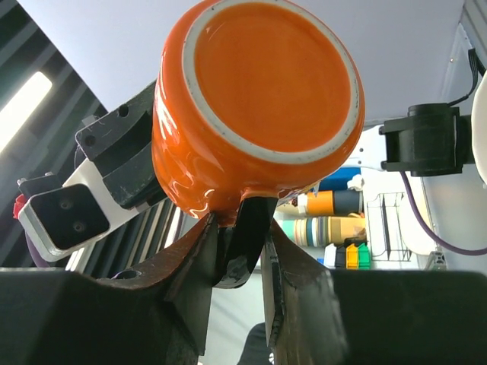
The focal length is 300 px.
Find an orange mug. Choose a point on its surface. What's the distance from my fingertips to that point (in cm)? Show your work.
Where the fingertips would meet: at (238, 218), depth ≈ 14.9 cm
Orange mug: at (259, 109), depth ≈ 10.4 cm
Forward = object depth - fingertip depth = 10.4 - 14.9 = -4.5 cm
Right of the fingertips ≈ 0.9 cm
Down from the fingertips ≈ -4.3 cm
Total distance = sqrt(forward^2 + right^2 + down^2) = sqrt((-4.5)^2 + 0.9^2 + (-4.3)^2) = 6.3 cm
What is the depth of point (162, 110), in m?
0.11
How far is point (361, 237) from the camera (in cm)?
251.0
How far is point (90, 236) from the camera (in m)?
0.20
